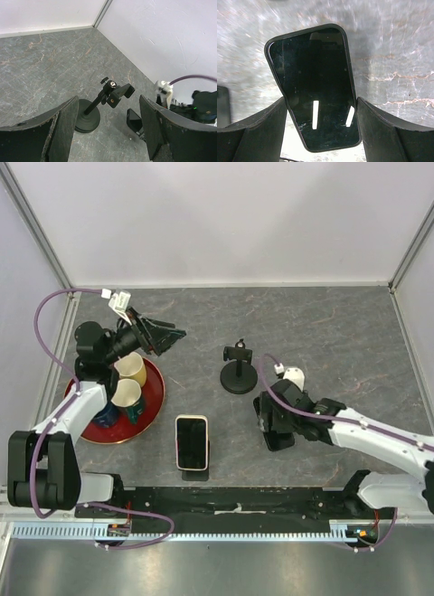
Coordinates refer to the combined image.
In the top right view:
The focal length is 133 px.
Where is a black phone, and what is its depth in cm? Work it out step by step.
Position in the image: (314, 97)
Endpoints: (284, 97), (353, 82)
Span in pixels = √((353 - 284)² + (97 - 82)²) = 71 px
Physical span ≈ 7.1 cm
Depth = focal length × physical span / span in pixels = 133 × 7.1 / 71 = 13.3 cm
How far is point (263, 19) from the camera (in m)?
0.193
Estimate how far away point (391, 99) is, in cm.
19.2
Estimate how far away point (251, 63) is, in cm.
21.4
